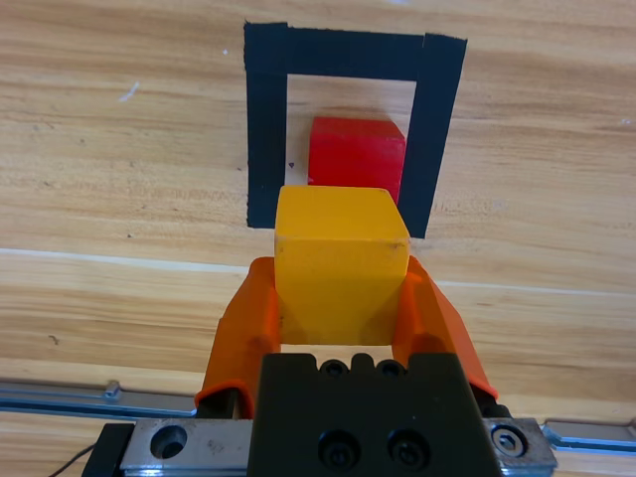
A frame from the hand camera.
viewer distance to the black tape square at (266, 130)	19.9 cm
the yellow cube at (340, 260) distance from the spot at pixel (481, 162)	12.6 cm
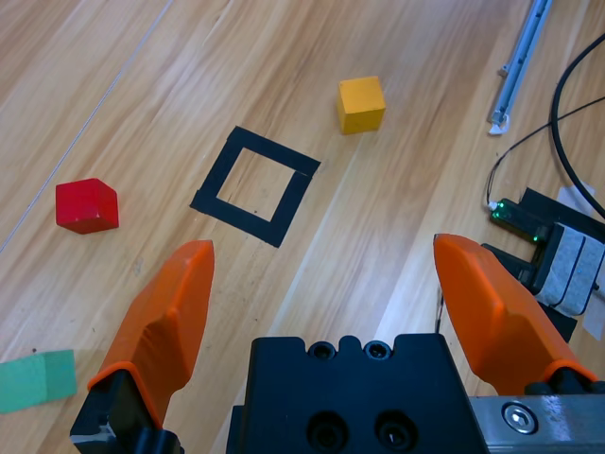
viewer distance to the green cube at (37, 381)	30.6 cm
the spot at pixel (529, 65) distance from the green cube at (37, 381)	58.1 cm
